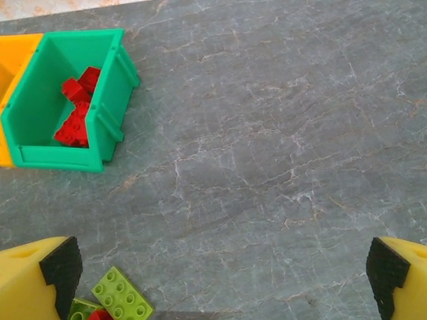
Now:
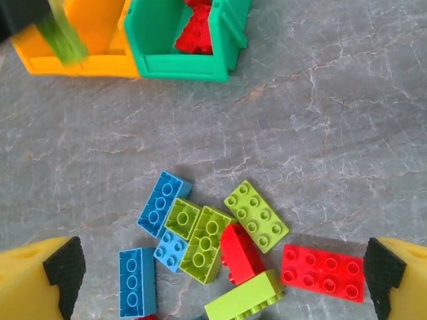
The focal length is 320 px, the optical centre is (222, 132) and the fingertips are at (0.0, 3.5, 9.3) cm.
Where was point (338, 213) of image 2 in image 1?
[197, 287]
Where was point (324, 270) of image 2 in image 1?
out of view
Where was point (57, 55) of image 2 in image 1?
out of view
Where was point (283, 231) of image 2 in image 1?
[147, 311]
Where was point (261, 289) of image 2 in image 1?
out of view
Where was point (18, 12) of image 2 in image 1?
out of view
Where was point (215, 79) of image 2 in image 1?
[90, 169]
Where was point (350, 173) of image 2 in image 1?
[206, 249]
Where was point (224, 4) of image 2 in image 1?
[100, 107]
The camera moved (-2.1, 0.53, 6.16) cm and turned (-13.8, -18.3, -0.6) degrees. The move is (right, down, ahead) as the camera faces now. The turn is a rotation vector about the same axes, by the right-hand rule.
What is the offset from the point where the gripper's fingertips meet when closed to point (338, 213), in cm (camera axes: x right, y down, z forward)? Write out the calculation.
Match in image 1: (197, 287)
Lens distortion: small
Without the rotation = (197, 287) rotated by (13.8, 18.3, 0.6) degrees = (298, 203)
Disparity in x = 298 - 338 = -40 px
Pixels from centre = 298 - 222 = 76 px
Depth = (focal length * move right - pixels from centre * move ahead) / disparity = (320 * (-2.1) - 76 * 6.16) / (-40) = (-672 - 468.16) / (-40) = -1140.16 / (-40) = 28.5 cm
Right of the camera = (x - centre x) * depth / focal length = (338 - 222) * 28.5 / 320 = 10.3 cm
Down from the camera = (y - centre y) * depth / focal length = (213 - 132) * 28.5 / 320 = 7.2 cm
From the fingertips = (right, down, depth) - fingertips = (10.3, 7.2, 28.5) - (0.0, 3.5, 9.3) = (10.3, 3.7, 19.2) cm
If I closed now, would that point be between the fingertips? no
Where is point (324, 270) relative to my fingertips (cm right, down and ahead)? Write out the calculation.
Match in image 1: out of view, so can't triangulate
Depth ≈ 25.2 cm
Right of the camera = (x - centre x) * depth / focal length = (324 - 222) * 25.2 / 320 = 8.0 cm
Down from the camera = (y - centre y) * depth / focal length = (270 - 132) * 25.2 / 320 = 10.9 cm
From the fingertips = (right, down, depth) - fingertips = (8.0, 10.9, 25.2) - (0.0, 3.5, 9.3) = (8.0, 7.4, 15.9) cm
If I closed now, would that point be between the fingertips? no
